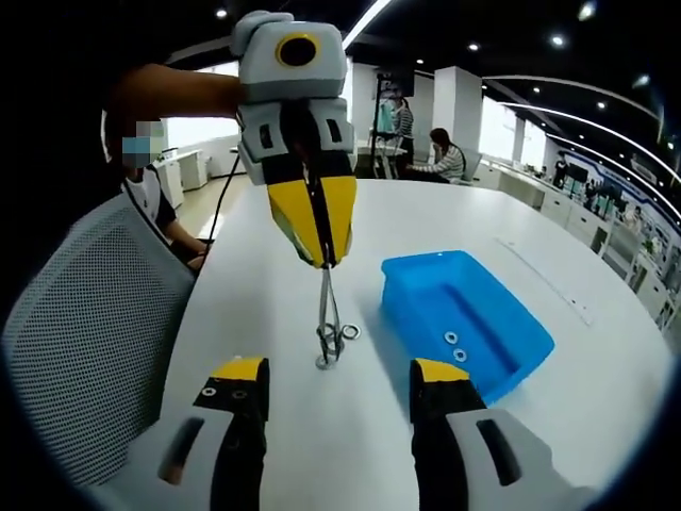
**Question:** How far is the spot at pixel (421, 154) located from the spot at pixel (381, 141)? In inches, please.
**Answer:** 90.1 in

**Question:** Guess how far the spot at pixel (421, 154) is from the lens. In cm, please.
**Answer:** 374.1 cm

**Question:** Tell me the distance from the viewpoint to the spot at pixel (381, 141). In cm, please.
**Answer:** 194.3 cm

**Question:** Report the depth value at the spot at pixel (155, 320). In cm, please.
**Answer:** 18.4 cm

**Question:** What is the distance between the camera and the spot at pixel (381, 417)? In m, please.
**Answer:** 0.141 m

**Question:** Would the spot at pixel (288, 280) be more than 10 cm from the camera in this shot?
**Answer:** Yep

